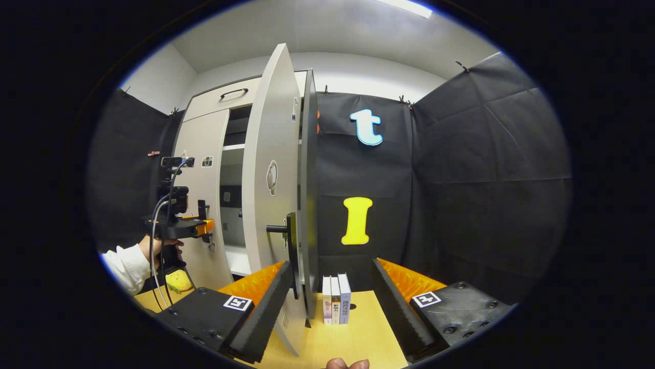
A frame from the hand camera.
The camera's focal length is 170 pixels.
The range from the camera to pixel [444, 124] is 495 mm.
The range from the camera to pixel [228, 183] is 486 mm.
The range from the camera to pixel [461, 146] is 421 mm.
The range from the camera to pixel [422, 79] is 789 mm.
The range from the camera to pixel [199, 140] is 312 mm.
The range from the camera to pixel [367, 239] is 708 mm.
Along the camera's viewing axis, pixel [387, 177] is 722 mm out.
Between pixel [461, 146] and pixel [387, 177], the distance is 378 mm.
